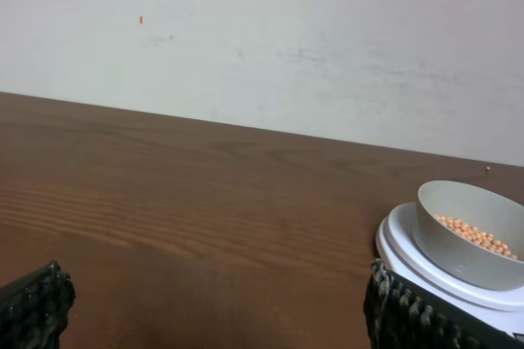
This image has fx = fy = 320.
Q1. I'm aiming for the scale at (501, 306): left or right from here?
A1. right

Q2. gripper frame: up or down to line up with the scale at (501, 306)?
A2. down

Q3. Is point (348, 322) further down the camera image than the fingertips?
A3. yes

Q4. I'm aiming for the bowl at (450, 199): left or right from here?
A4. right

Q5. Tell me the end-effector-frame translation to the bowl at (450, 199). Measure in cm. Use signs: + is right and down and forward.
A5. 24.7, 10.0, 22.1

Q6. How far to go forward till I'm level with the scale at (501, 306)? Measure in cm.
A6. 12.3

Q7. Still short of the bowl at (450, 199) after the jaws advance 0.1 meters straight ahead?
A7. yes

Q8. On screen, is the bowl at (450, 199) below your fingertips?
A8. no

